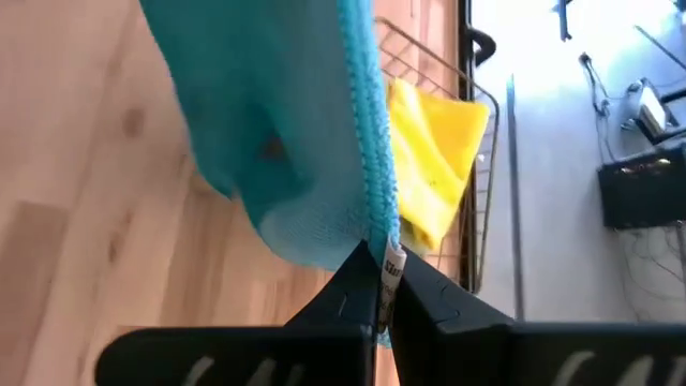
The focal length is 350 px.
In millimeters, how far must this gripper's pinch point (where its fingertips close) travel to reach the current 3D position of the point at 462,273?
483

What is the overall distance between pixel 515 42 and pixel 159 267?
2.729 metres

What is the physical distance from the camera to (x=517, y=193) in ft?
6.894

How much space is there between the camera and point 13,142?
1.003ft

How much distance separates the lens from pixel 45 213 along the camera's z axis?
0.308 metres

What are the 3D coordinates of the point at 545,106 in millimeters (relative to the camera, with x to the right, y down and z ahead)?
(1398, -621, 2442)

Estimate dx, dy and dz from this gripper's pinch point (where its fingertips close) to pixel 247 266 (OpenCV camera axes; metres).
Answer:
(-0.122, 0.062, 0.277)

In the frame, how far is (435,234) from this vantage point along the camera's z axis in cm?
44.4

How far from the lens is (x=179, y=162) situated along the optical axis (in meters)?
0.372

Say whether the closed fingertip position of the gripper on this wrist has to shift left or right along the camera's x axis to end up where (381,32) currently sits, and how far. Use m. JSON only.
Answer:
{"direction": "right", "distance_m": 0.043}

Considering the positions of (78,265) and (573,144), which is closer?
(78,265)

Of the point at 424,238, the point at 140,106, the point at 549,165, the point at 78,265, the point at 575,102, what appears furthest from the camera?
the point at 575,102

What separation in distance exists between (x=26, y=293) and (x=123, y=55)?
0.803ft

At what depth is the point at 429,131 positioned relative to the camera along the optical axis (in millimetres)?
439

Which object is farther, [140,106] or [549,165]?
[549,165]

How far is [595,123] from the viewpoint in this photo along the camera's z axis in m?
2.742

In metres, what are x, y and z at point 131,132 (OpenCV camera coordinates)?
(-0.223, -0.064, 0.354)

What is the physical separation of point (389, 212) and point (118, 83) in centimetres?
38.0

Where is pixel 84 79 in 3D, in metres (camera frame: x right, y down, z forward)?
(-0.262, -0.114, 0.342)

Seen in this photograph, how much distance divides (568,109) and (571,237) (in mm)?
984

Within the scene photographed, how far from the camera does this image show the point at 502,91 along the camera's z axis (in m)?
2.226

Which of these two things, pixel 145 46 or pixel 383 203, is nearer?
pixel 383 203

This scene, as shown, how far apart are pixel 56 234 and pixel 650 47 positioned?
487.7 centimetres

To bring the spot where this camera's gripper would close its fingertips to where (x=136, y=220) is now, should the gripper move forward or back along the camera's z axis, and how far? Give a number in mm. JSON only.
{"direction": "forward", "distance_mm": 232}

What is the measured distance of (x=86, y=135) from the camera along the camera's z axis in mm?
334

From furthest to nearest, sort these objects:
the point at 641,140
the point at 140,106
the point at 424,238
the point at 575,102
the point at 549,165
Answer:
the point at 641,140 → the point at 575,102 → the point at 549,165 → the point at 424,238 → the point at 140,106

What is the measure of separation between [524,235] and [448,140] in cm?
190.1
